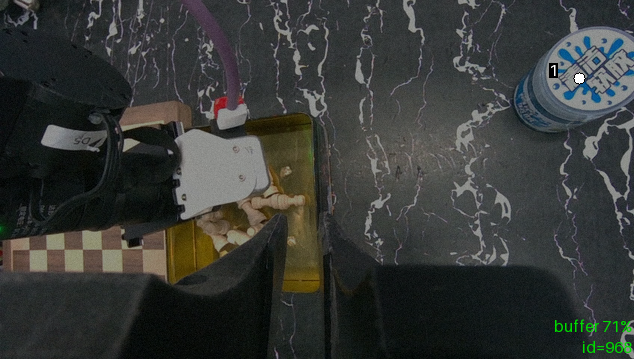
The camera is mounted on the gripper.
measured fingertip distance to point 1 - 233 millimetres
